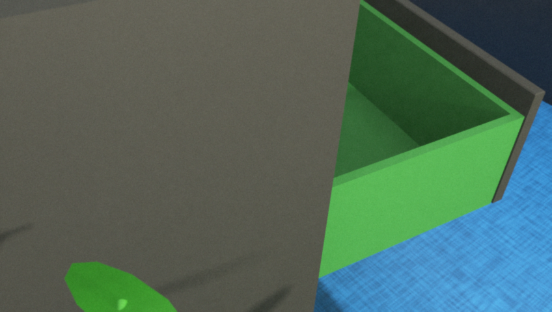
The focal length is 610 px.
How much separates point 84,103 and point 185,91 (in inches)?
1.85

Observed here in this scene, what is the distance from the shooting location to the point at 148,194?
31.5cm

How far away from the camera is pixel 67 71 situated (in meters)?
0.250

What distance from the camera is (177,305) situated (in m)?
0.386

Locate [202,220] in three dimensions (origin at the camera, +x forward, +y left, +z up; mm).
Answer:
(349, 42, -37)

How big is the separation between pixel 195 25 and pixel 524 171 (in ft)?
2.357

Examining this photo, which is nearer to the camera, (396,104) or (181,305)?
(181,305)

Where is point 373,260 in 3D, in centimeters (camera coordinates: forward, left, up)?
(72.9, -11.7, -12.5)

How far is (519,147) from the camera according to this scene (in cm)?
53.9

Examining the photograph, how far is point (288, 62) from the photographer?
12.15 inches

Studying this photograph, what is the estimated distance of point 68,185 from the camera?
28.6 cm

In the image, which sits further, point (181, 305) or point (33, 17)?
point (181, 305)

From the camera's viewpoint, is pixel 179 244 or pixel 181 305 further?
pixel 181 305

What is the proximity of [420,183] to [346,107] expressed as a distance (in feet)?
0.684

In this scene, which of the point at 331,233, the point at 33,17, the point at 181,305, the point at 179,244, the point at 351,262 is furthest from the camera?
the point at 351,262

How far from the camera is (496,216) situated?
2.610ft

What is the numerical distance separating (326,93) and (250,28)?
7.1 cm

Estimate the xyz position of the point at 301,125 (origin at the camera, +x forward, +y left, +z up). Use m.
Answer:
(0.342, -0.014, 0.017)

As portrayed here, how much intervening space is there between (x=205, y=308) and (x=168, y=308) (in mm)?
202

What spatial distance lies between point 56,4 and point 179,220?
0.474 feet

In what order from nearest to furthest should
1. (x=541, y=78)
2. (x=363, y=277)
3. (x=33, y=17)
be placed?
(x=33, y=17) < (x=363, y=277) < (x=541, y=78)

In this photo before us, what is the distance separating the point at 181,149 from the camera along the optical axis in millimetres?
308

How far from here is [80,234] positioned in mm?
308
